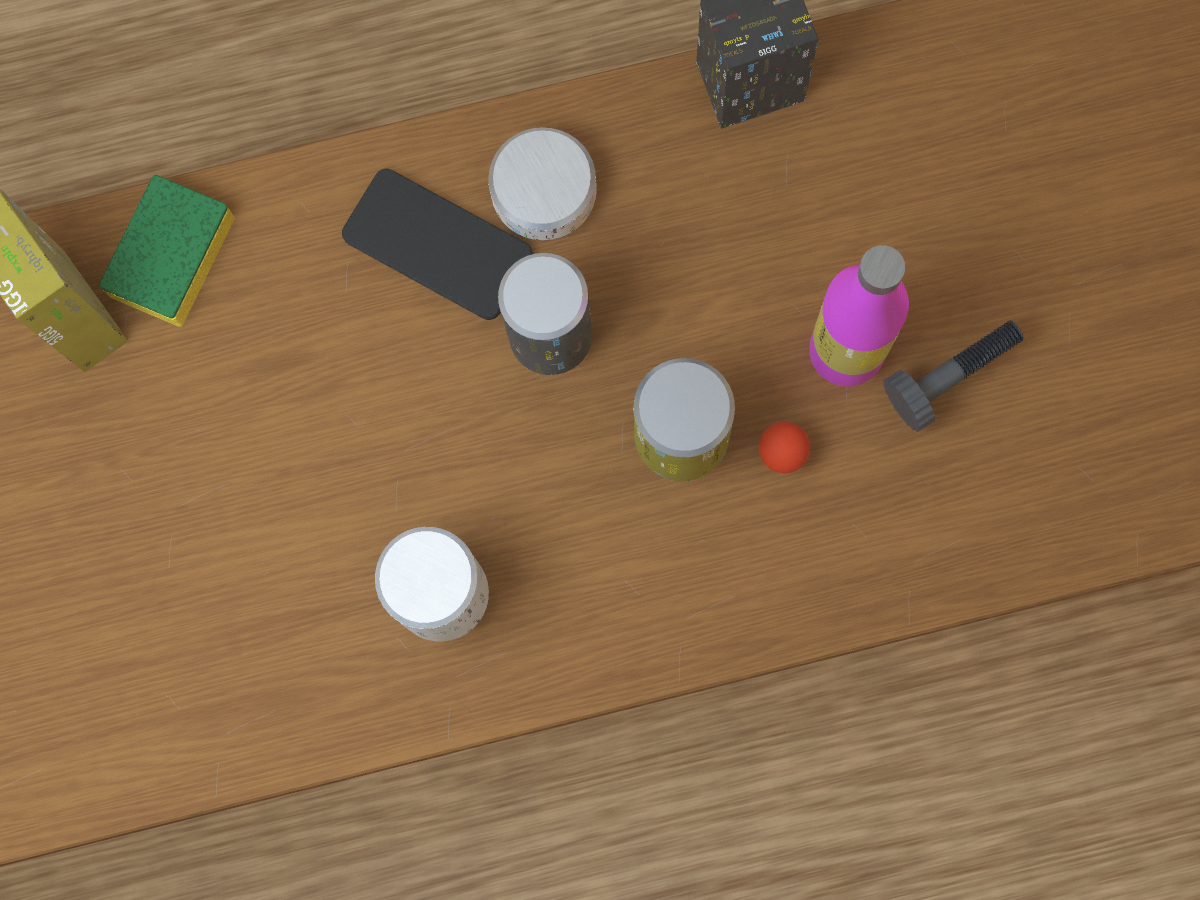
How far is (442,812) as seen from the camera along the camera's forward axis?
2193 mm

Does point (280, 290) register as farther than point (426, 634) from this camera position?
Yes

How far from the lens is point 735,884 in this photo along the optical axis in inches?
85.42

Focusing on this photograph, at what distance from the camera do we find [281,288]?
1.524m

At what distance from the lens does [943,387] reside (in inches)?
57.64

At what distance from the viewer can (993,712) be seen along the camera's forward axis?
2.199m

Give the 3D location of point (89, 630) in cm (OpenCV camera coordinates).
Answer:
(-39.6, 14.0, 147.6)

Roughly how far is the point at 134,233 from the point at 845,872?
1.136m

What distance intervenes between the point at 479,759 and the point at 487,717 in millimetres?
765

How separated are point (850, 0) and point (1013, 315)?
0.975m

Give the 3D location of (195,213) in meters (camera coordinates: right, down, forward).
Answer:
(-0.320, -0.187, 1.503)

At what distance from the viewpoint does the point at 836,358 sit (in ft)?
4.678

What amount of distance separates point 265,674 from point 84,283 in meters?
0.341

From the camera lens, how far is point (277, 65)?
2.370m

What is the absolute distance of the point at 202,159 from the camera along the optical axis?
7.708 feet

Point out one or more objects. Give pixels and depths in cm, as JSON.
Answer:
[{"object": "can", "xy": [546, 313], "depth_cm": 138.8}, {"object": "box", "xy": [754, 56], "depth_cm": 141.6}]

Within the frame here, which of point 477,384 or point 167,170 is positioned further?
point 167,170

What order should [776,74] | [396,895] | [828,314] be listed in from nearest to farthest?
1. [828,314]
2. [776,74]
3. [396,895]
